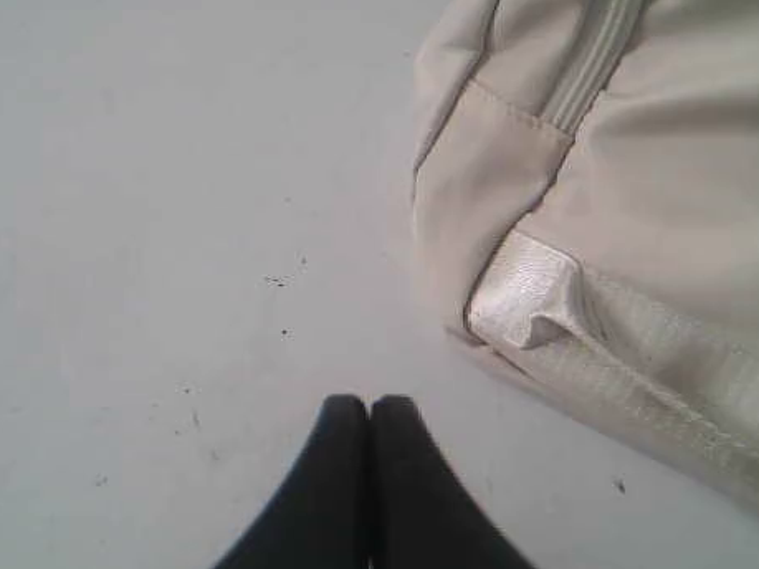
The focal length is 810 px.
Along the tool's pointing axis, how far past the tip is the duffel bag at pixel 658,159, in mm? 150
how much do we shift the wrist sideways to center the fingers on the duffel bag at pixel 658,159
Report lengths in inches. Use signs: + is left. -3.7
